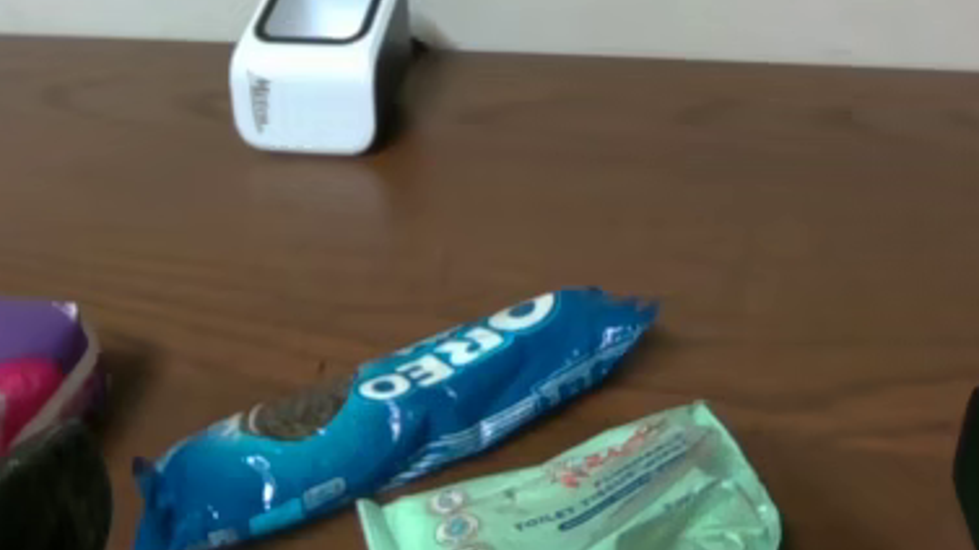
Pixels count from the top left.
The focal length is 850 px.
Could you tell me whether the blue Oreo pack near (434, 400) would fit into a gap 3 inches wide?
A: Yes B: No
A: Yes
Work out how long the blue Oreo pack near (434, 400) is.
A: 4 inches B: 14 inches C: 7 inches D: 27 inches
C: 7 inches
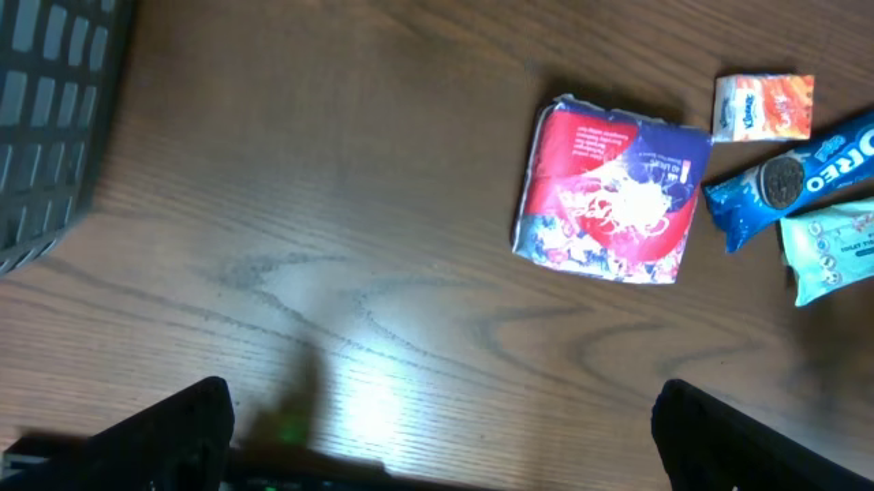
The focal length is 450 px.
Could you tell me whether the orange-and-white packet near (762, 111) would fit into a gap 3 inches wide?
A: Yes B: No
A: Yes
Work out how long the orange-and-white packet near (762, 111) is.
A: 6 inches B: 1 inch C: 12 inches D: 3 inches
D: 3 inches
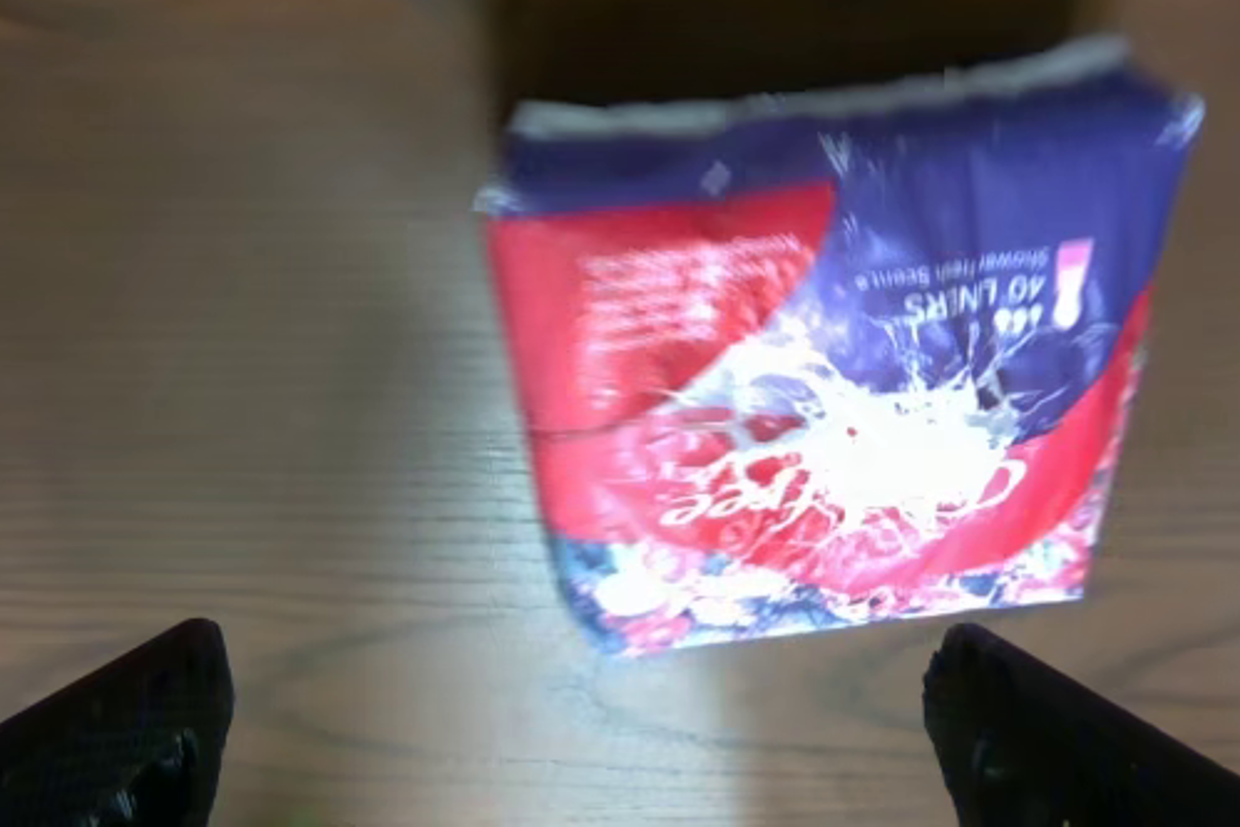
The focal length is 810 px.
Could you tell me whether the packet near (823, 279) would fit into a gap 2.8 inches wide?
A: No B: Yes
A: No
